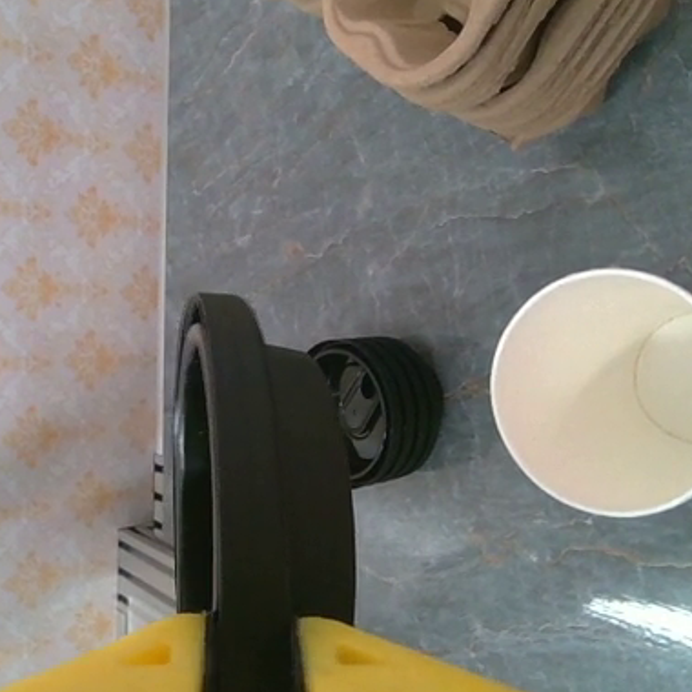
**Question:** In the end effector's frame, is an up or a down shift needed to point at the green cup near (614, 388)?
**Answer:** down

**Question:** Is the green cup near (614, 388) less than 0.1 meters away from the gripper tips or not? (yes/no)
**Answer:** no

